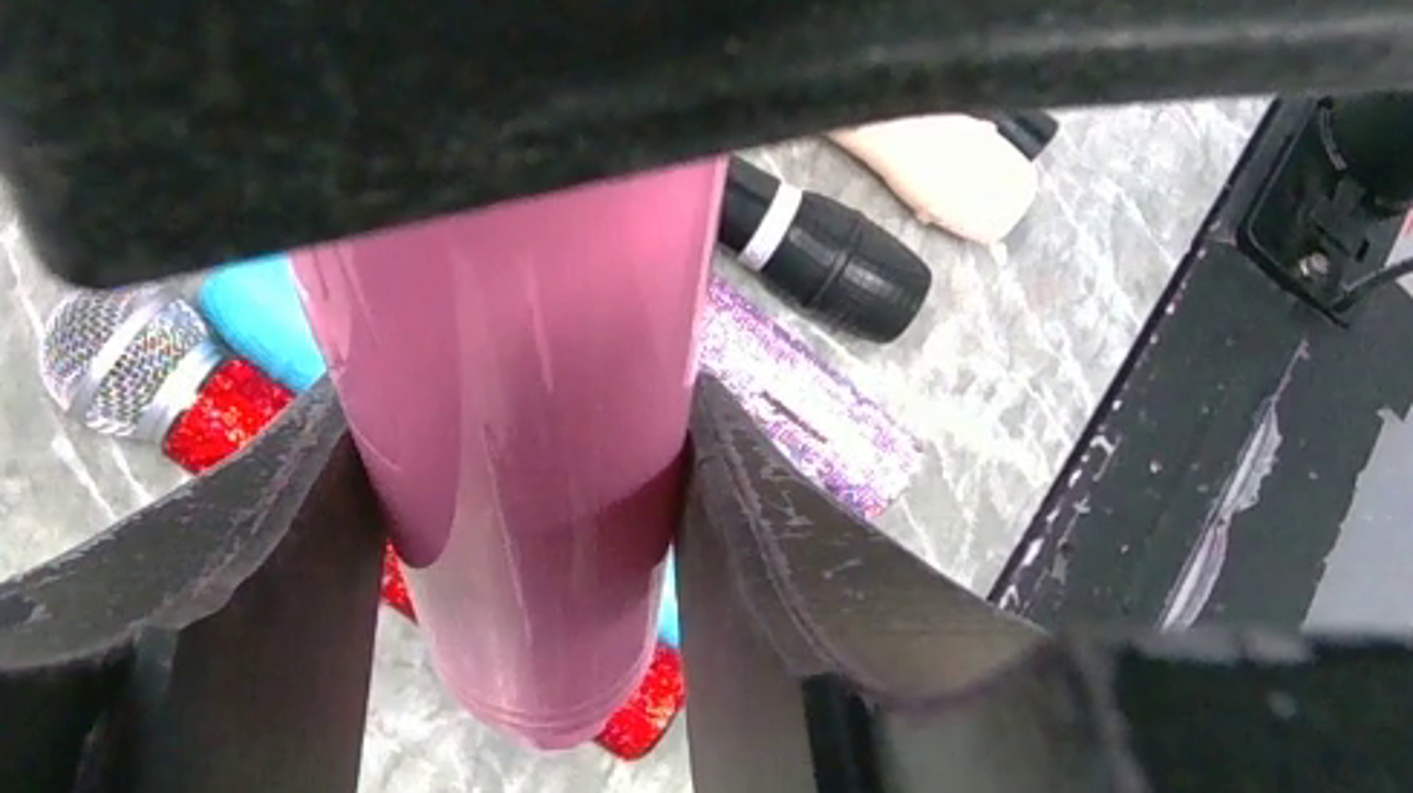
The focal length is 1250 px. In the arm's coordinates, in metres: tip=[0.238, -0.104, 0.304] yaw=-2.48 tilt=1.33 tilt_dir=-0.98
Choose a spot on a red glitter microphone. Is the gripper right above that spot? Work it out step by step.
Red glitter microphone: pixel (139, 370)
Going straight down, the gripper lands at: (338, 662)
Gap right in the picture ~ -0.071 m
Gap up in the picture ~ 0.080 m
Picture right, in the arm's axes = (cos(yaw), sin(yaw)) = (cos(-2.48), sin(-2.48)) = (-0.789, -0.614)
Picture up, in the arm's axes = (-sin(yaw), cos(yaw)) = (0.614, -0.789)
Move = gap right * picture right + gap up * picture up = -0.071 * (-0.789, -0.614) + 0.080 * (0.614, -0.789) = (0.105, -0.020) m
Goal = tip + move = (0.238, -0.104) + (0.105, -0.020) = (0.343, -0.124) m
Length of the move = sqrt(0.105**2 + (-0.020)**2) = 0.107 m
Lined up (within 0.02 m)? 0.107 >= 0.02, so no
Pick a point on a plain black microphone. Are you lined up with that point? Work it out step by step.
Plain black microphone: pixel (826, 255)
Going straight down, the gripper lands at: (338, 662)
Gap right in the picture ~ 0.170 m
Gap up in the picture ~ 0.153 m
Picture right, in the arm's axes = (cos(yaw), sin(yaw)) = (cos(-2.48), sin(-2.48)) = (-0.789, -0.614)
Picture up, in the arm's axes = (-sin(yaw), cos(yaw)) = (0.614, -0.789)
Move = gap right * picture right + gap up * picture up = 0.170 * (-0.789, -0.614) + 0.153 * (0.614, -0.789) = (-0.040, -0.225) m
Goal = tip + move = (0.238, -0.104) + (-0.040, -0.225) = (0.198, -0.329) m
Length of the move = sqrt((-0.040)**2 + (-0.225)**2) = 0.229 m
Lined up (within 0.02 m)? 0.229 >= 0.02, so no
